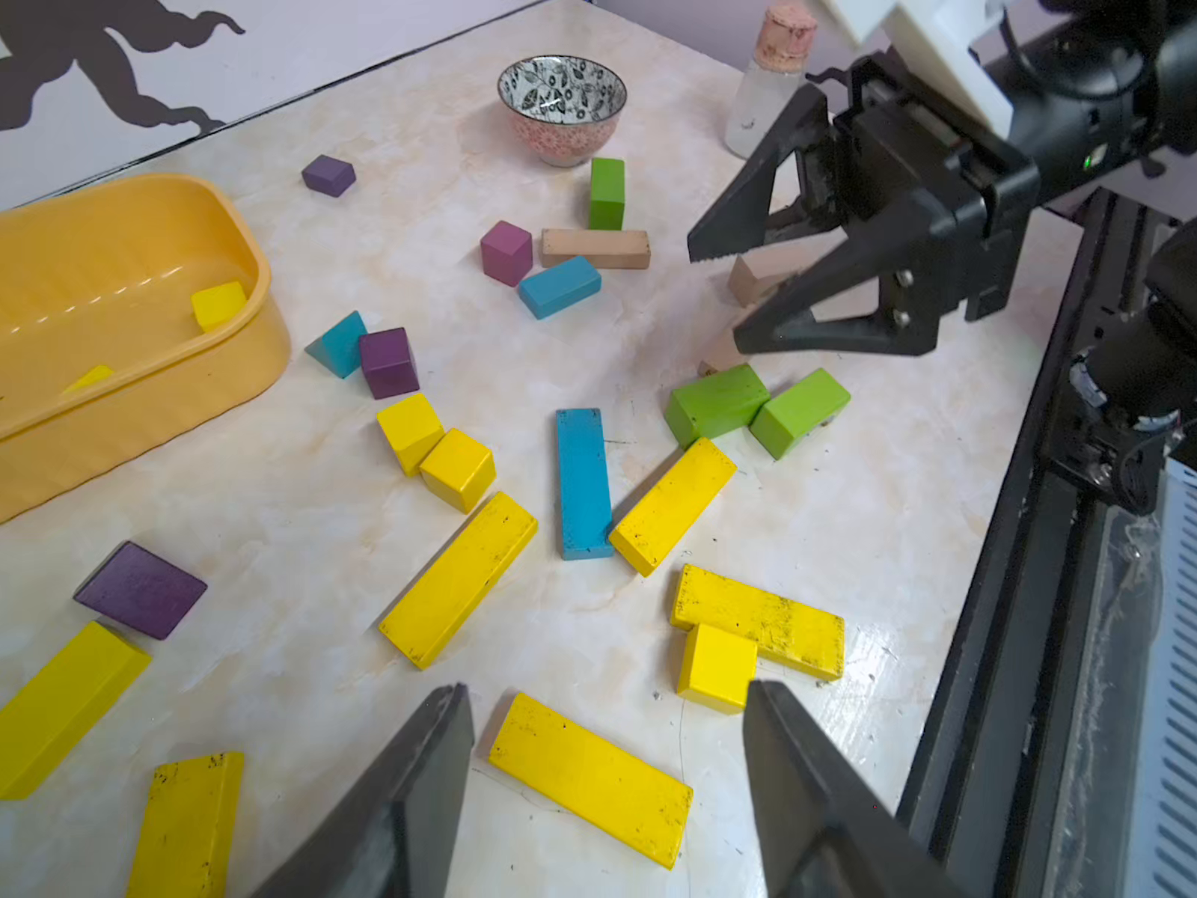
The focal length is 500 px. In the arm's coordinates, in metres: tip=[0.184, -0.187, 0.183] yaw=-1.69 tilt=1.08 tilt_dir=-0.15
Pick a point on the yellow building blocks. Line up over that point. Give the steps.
Yellow building blocks: pixel (592, 777)
Going straight down, the gripper lands at: (582, 764)
Gap right in the image ≈ 0.005 m
Gap up in the image ≈ -0.004 m
Image right, in the arm's axes = (cos(yaw), sin(yaw)) = (cos(-1.69), sin(-1.69)) = (-0.119, -0.993)
Image up, in the arm's axes = (-sin(yaw), cos(yaw)) = (0.993, -0.119)
Move = gap right × image right + gap up × image up = 0.005 × (-0.119, -0.993) + (-0.004) × (0.993, -0.119) = (-0.005, -0.004) m
Target = tip + move = (0.184, -0.187) + (-0.005, -0.004) = (0.179, -0.191) m
Length of the move = √((-0.005)² + (-0.004)²) = 0.006 m
Lined up before moving (within 0.02 m)? 0.006 < 0.02, so yes
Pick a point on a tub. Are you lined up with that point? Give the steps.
Tub: pixel (72, 435)
Going straight down, the gripper lands at: (582, 764)
Gap right in the image ≈ -0.265 m
Gap up in the image ≈ 0.130 m
Image right, in the arm's axes = (cos(yaw), sin(yaw)) = (cos(-1.69), sin(-1.69)) = (-0.119, -0.993)
Image up, in the arm's axes = (-sin(yaw), cos(yaw)) = (0.993, -0.119)
Move = gap right × image right + gap up × image up = -0.265 × (-0.119, -0.993) + 0.130 × (0.993, -0.119) = (0.161, 0.248) m
Target = tip + move = (0.184, -0.187) + (0.161, 0.248) = (0.345, 0.061) m
Length of the move = √(0.161² + 0.248²) = 0.296 m
Lined up (within 0.02 m)? 0.296 ≥ 0.02, so no
